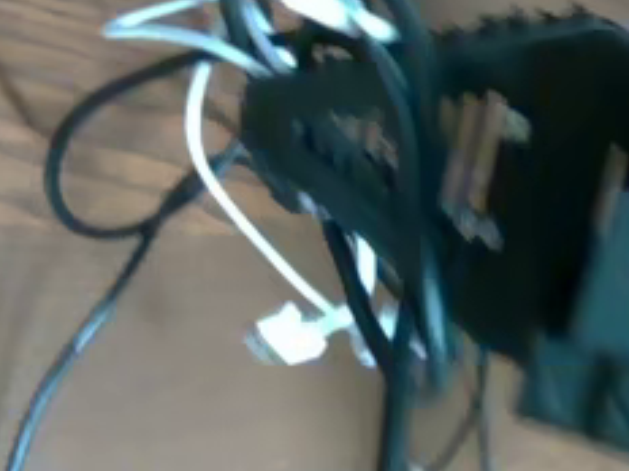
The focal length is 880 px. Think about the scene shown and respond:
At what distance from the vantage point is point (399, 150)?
175 millimetres

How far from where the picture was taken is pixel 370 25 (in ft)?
0.581

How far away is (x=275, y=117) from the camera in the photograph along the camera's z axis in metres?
0.192

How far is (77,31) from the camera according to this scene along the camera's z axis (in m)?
0.363

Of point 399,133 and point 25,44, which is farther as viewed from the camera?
point 25,44

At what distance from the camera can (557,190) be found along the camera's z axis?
0.518 ft

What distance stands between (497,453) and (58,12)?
391 mm

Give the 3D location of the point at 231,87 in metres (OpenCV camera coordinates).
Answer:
(-0.038, -0.069, 0.418)

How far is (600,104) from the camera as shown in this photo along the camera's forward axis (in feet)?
0.498

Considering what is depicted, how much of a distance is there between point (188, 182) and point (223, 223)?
2.7 cm

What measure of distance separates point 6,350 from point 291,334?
15.6 centimetres

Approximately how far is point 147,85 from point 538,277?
262 millimetres

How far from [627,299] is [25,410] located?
10.96 inches

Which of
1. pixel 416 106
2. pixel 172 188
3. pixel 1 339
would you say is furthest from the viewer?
pixel 172 188

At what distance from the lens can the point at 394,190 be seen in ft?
0.593

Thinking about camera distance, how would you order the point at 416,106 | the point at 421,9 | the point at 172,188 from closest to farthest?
the point at 416,106, the point at 172,188, the point at 421,9

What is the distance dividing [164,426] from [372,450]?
0.465 feet

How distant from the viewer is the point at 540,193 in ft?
0.524

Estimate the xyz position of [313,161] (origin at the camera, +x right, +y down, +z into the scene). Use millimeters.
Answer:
(0, -16, 189)

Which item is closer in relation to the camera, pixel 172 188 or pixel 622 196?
pixel 622 196

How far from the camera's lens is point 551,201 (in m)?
0.159

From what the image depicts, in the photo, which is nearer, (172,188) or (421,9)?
(172,188)

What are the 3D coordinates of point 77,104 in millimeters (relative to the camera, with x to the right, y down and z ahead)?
(-95, -53, 364)
